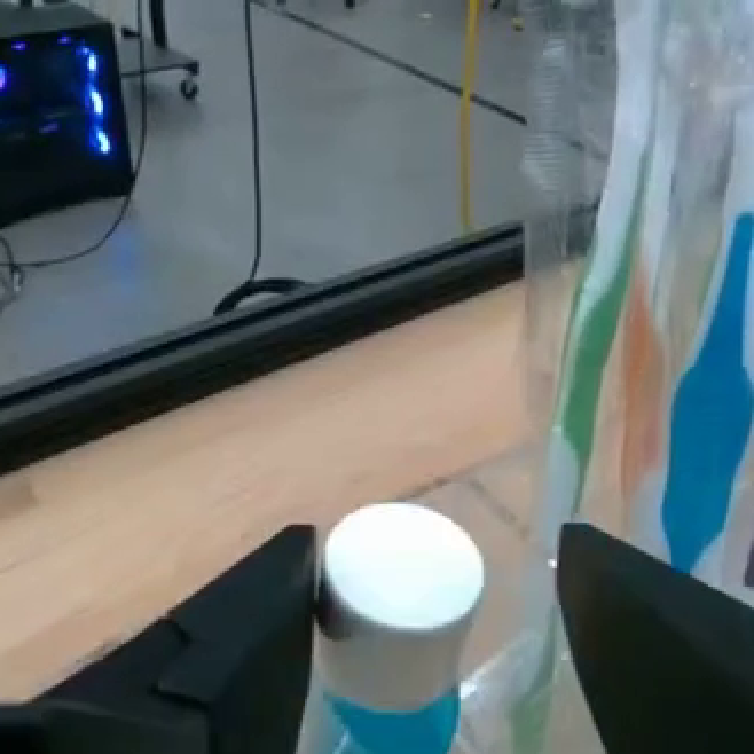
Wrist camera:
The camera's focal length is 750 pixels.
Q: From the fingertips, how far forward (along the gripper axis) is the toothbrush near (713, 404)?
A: Approx. 1.0 cm
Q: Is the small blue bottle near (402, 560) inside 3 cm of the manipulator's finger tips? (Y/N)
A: Y
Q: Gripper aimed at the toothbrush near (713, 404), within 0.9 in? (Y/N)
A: N
